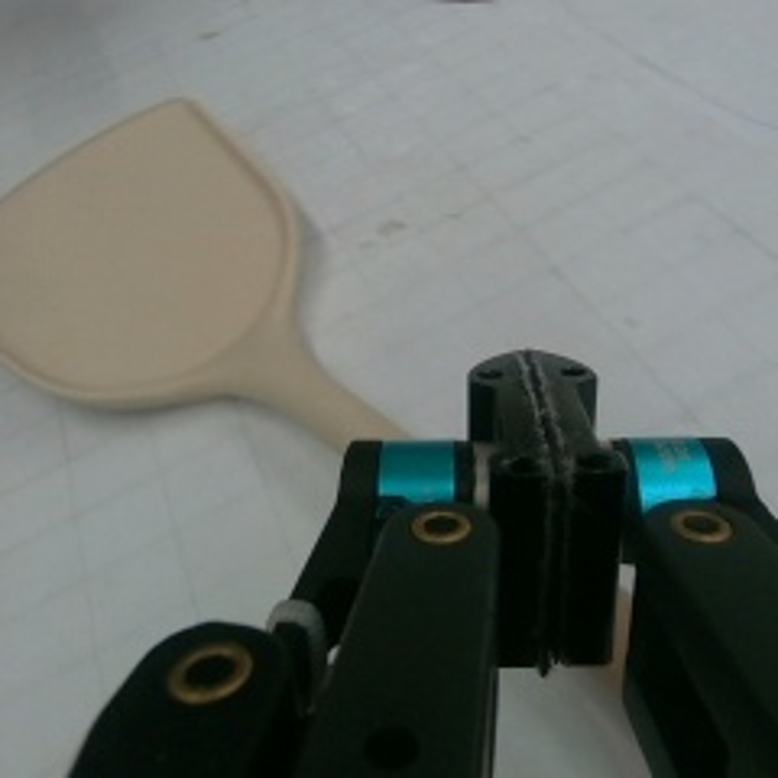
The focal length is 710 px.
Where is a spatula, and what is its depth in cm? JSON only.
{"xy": [134, 273], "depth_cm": 22.9}
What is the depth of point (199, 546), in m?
0.17
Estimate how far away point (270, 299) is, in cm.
20.8
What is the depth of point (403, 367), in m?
0.19
